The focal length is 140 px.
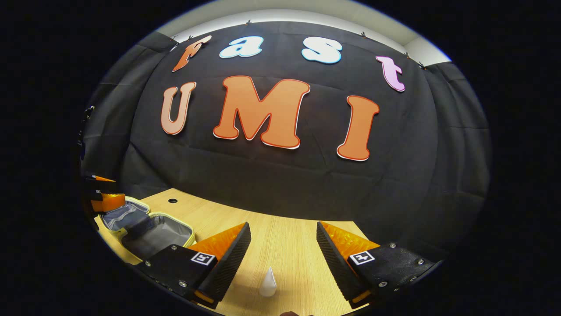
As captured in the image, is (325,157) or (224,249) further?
(325,157)

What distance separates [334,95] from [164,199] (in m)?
0.975

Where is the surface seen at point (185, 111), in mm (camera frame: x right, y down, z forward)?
(-467, -278, 528)

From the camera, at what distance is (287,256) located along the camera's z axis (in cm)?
37.9

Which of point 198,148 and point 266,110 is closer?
point 266,110

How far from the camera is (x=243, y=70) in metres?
0.487

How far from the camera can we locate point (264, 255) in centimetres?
37.2

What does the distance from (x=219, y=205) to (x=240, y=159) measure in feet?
1.012

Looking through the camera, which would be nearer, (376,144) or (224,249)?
(224,249)

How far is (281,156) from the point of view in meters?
0.547

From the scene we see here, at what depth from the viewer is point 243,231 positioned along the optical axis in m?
0.121

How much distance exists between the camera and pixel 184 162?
0.587 m

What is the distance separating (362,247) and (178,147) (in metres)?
0.781

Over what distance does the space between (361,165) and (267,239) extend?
51.6 centimetres

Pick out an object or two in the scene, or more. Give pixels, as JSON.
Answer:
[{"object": "skin care product", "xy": [268, 282]}, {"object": "suitcase", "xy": [148, 230]}]

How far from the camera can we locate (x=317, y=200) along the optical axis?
593 millimetres

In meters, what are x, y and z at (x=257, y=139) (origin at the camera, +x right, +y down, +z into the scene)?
(-0.092, -0.099, 0.534)

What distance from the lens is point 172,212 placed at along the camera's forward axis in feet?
1.489
